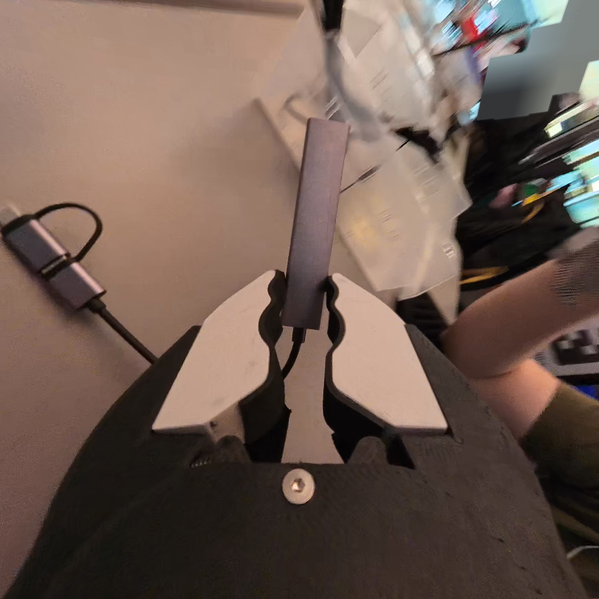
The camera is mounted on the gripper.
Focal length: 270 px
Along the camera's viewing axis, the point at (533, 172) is 154.2 cm out.
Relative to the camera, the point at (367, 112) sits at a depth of 24.0 cm.
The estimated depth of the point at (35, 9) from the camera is 16.9 cm.
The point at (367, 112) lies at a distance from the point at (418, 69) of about 108.6 cm.
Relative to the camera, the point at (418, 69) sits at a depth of 99.0 cm.
